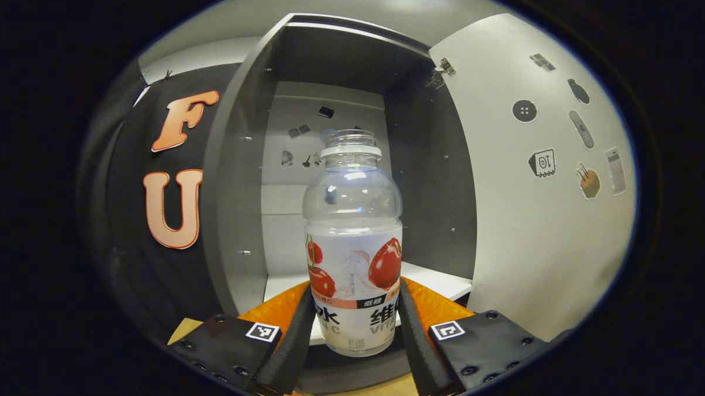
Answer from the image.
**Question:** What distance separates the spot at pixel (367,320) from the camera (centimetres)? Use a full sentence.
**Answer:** From the lens, the spot at pixel (367,320) is about 9.3 centimetres away.

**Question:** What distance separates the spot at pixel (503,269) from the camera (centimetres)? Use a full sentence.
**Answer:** From the lens, the spot at pixel (503,269) is about 19.7 centimetres away.

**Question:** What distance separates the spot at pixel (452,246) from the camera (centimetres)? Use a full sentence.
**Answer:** From the lens, the spot at pixel (452,246) is about 32.2 centimetres away.

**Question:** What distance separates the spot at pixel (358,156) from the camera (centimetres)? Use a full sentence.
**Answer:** From the lens, the spot at pixel (358,156) is about 10.8 centimetres away.

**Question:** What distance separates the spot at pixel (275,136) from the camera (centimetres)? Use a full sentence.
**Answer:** From the lens, the spot at pixel (275,136) is about 43.4 centimetres away.

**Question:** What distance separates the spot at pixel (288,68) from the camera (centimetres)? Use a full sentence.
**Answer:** From the lens, the spot at pixel (288,68) is about 38.6 centimetres away.

